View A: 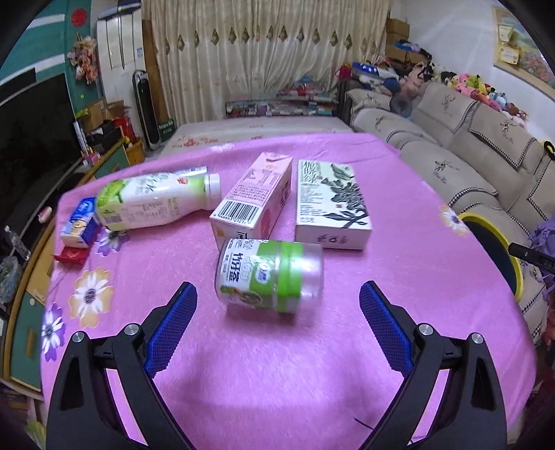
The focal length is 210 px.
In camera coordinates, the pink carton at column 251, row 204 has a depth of 0.169m.
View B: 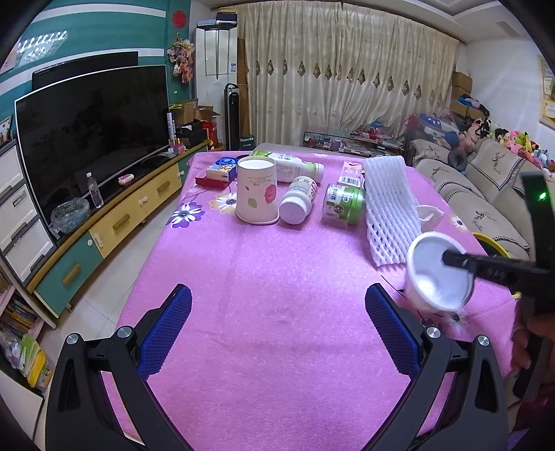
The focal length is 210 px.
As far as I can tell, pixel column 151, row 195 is 1.380m from the camera.
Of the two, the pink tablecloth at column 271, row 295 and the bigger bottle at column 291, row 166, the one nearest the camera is the pink tablecloth.
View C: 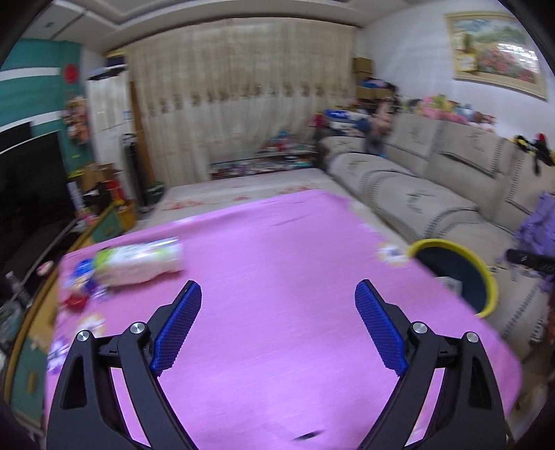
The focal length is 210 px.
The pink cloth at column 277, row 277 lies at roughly 0.282m from the camera.
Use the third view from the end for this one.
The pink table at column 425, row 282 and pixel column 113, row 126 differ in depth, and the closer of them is the pink table at column 425, row 282.
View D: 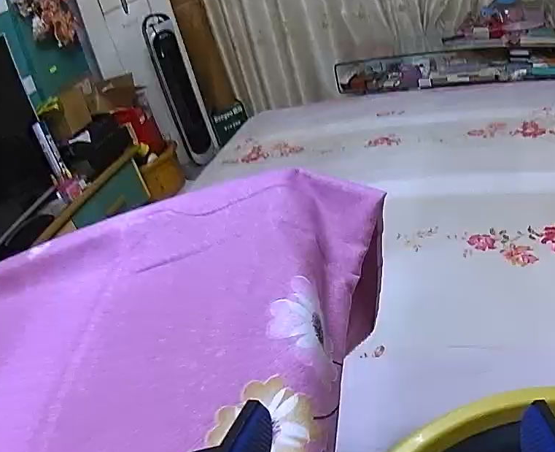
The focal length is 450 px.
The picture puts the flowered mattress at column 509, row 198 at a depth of 1.125m.
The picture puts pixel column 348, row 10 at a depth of 2.462m.
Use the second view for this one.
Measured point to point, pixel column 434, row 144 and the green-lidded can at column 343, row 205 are 2.209m apart.
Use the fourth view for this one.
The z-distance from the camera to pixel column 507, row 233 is 1.008m.
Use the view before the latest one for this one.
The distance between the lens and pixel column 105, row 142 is 1.606m.
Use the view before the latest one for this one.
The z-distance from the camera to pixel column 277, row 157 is 2.439m.
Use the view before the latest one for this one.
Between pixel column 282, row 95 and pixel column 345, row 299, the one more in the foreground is pixel column 345, row 299.
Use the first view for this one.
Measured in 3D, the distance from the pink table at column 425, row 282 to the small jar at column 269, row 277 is 0.163m.
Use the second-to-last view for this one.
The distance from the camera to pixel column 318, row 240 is 0.345m.
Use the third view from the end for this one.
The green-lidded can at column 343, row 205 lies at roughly 0.295m from the camera.
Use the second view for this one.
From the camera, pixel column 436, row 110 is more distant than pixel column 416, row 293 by 1.728m.
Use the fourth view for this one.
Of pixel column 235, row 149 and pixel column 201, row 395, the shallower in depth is pixel column 201, row 395.
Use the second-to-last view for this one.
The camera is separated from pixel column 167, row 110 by 2.085m.
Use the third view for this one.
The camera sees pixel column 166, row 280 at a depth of 0.282m.
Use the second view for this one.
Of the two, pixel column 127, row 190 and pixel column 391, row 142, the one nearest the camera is pixel column 127, row 190.
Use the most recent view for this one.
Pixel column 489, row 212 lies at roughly 1.103m from the camera.
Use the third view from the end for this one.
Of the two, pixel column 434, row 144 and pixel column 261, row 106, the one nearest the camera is pixel column 434, row 144.
